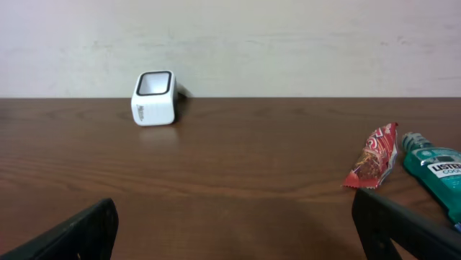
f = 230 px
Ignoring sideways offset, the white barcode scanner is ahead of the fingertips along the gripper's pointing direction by 0.394 meters.
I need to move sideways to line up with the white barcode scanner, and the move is 0.156 meters left.
